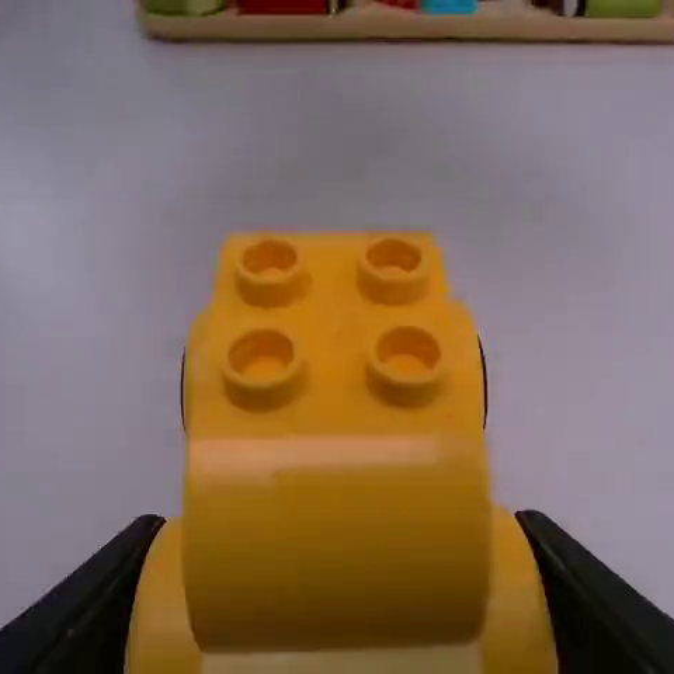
[INFO] forward reach from the gripper tips to the rectangular tray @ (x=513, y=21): 33.8 centimeters
[INFO] the rectangular tray side relative to gripper (left/right): Right
